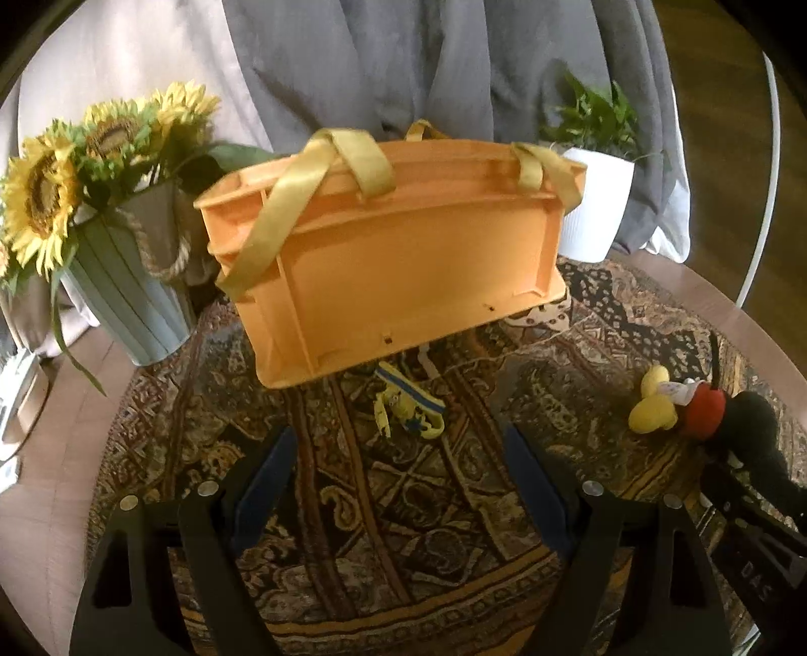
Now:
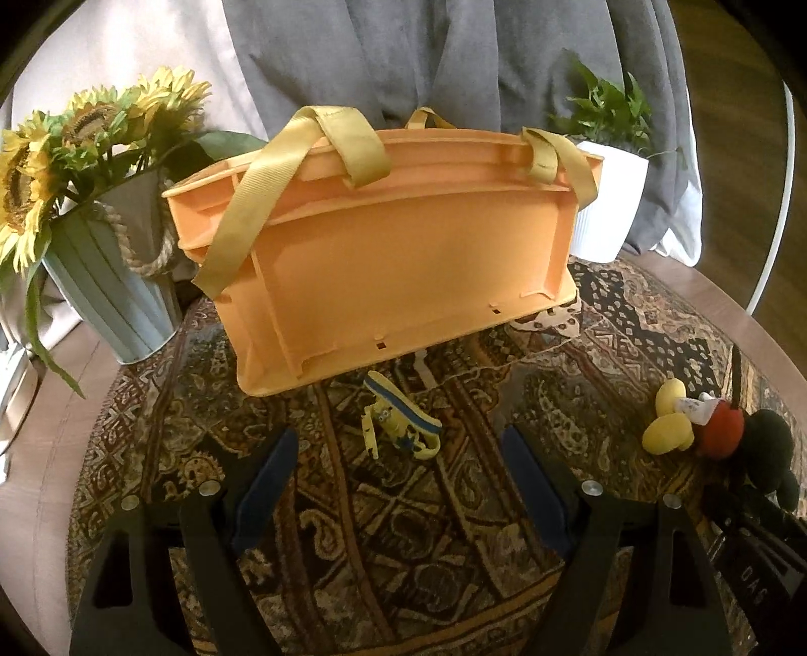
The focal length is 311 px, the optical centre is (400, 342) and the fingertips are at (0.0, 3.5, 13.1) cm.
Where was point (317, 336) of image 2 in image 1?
[331, 333]
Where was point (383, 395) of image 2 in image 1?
[392, 382]
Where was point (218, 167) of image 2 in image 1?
[233, 179]
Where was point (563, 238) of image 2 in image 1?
[551, 241]
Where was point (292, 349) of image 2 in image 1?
[309, 344]
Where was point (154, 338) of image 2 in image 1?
[170, 340]
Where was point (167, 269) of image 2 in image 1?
[182, 274]
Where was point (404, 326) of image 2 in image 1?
[409, 323]
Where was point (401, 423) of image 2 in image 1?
[409, 406]
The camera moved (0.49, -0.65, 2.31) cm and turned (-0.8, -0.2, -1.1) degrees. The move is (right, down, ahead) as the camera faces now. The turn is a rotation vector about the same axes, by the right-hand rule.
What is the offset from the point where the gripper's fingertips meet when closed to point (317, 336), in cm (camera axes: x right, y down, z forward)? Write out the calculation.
Match in image 1: (331, 333)
Lens distortion: too large to triangulate
Depth by eye ≈ 18.9 cm
Right of the camera = (x - centre x) * depth / focal length = (317 - 400) * 18.9 / 311 = -5.0 cm
Down from the camera = (y - centre y) * depth / focal length = (336 - 342) * 18.9 / 311 = -0.4 cm
Offset = (right, down, depth) - fingertips = (-5.0, -0.4, 18.9) - (0.0, 3.5, 13.1) = (-5.0, -3.9, 5.8) cm
Would closing now pinch that exact spot? no
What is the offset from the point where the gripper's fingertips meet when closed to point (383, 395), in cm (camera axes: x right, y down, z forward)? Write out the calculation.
Match in image 1: (392, 382)
Lens distortion: small
Corrected for the turn = (392, 382) rotated by (0.8, 0.2, 1.1) degrees = (392, 377)
Shift in y = 377 - 395 = -18 px
Pixels from centre = 377 - 342 = 35 px
Depth = (focal length * move down - pixels from centre * move ahead) / shift = (311 * (-0.65) - 35 * 2.31) / (-18) = (-202.15 - 80.85) / (-18) = -283 / (-18) = 15.7 cm
Right of the camera = (x - centre x) * depth / focal length = (383 - 400) * 15.7 / 311 = -0.9 cm
Down from the camera = (y - centre y) * depth / focal length = (395 - 342) * 15.7 / 311 = 2.7 cm
Offset = (right, down, depth) - fingertips = (-0.9, 2.7, 15.7) - (0.0, 3.5, 13.1) = (-0.9, -0.8, 2.6) cm
Would closing now pinch that exact spot? no
